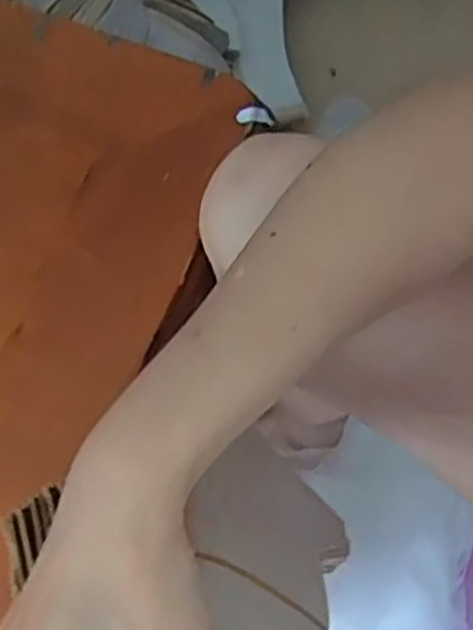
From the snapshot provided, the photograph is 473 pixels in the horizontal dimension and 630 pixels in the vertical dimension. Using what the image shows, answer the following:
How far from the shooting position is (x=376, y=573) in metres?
0.671

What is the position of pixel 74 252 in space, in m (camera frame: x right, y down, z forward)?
(-0.094, -0.036, 0.471)

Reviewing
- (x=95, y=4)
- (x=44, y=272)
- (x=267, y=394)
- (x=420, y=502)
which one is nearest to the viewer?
(x=267, y=394)

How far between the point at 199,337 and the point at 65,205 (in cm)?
23.8

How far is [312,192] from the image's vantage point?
0.976 feet

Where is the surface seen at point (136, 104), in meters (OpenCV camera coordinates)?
(-0.060, -0.128, 0.484)

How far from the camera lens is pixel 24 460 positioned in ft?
1.457

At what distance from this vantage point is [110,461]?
9.86 inches

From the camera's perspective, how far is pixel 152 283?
0.459m

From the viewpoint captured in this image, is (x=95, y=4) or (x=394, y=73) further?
(x=394, y=73)

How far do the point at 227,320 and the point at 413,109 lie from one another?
0.382 feet

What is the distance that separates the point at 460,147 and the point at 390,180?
0.031 metres

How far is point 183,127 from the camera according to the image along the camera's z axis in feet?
1.558

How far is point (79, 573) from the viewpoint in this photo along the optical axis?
0.242 meters

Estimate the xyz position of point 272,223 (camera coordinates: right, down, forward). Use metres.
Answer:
(0.014, -0.034, 0.293)

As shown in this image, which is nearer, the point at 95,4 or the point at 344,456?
the point at 344,456

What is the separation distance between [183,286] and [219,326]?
186 millimetres

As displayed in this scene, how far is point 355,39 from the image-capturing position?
40.83 inches

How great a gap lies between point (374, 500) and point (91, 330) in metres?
0.325

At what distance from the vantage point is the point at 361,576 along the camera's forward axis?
0.671 m

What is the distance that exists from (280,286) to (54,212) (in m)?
0.237

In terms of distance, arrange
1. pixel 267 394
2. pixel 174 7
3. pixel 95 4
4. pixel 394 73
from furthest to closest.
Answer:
1. pixel 394 73
2. pixel 174 7
3. pixel 95 4
4. pixel 267 394
